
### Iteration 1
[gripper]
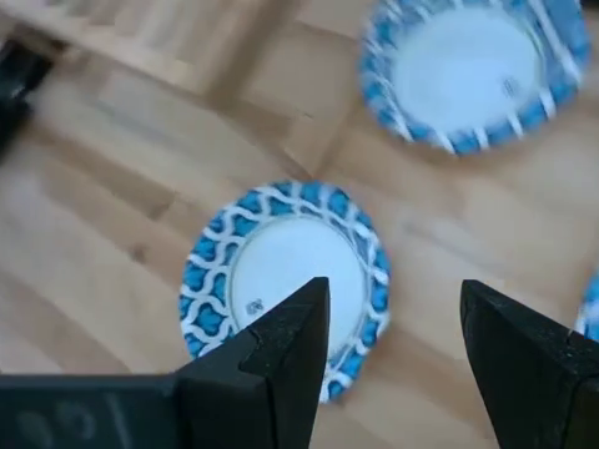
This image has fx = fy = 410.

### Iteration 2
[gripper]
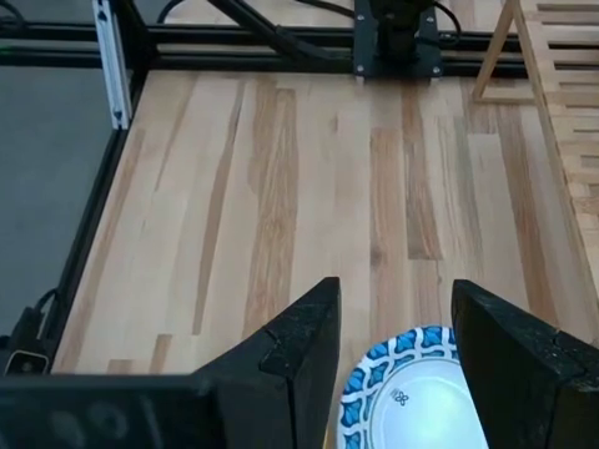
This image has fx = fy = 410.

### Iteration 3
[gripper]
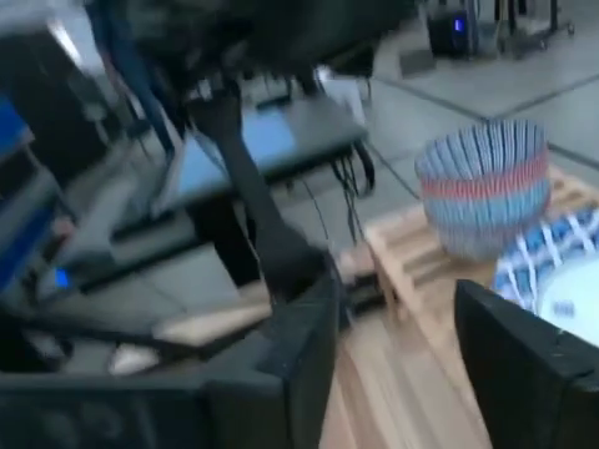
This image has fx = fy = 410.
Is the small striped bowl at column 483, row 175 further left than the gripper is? no
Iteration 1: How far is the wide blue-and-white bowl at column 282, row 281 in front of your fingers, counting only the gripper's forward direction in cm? 23.6 centimeters
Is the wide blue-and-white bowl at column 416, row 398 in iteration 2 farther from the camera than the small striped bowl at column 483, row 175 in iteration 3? yes
